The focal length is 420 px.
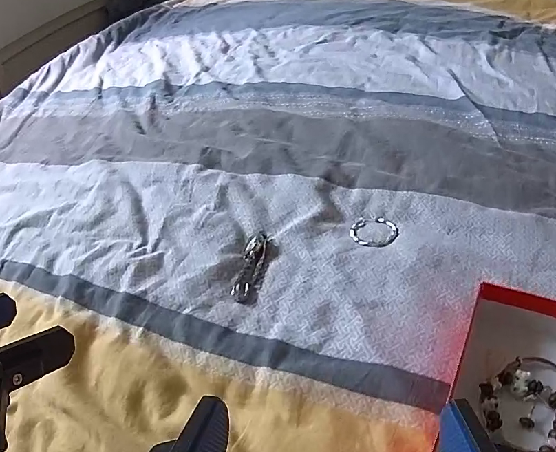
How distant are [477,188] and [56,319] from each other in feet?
1.350

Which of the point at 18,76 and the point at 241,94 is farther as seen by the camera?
the point at 18,76

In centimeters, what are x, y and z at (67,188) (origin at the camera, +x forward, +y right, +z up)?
(50.2, -27.3, 5.7)

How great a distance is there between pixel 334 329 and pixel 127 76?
75.2 centimetres

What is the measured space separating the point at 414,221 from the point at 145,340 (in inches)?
9.63

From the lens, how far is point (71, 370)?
292mm

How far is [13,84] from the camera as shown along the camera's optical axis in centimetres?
148.8

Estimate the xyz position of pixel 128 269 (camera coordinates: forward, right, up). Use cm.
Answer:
(36.7, -13.6, -3.5)

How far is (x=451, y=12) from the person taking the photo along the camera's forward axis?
966mm

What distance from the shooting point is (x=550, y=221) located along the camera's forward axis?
1.083 feet

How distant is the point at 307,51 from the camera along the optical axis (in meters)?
0.764

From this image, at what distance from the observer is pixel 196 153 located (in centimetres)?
49.9

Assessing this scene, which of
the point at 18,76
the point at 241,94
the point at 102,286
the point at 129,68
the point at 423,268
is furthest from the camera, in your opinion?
the point at 18,76

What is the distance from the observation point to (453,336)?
0.266m

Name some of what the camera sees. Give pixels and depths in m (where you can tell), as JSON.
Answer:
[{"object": "watch", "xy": [253, 268], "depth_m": 0.351}, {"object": "ring bracelet", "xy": [375, 232]}]

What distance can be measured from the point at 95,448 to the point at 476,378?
26.0 centimetres

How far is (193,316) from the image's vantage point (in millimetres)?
321

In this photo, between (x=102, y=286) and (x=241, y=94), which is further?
(x=241, y=94)
